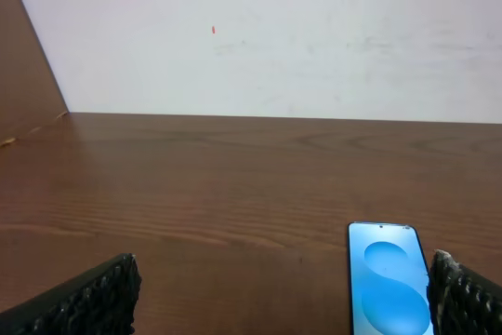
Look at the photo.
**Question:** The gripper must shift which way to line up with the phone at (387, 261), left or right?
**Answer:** right

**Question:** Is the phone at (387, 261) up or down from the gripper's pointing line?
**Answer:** down

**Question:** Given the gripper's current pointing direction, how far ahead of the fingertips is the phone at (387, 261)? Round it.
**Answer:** 0.15 metres

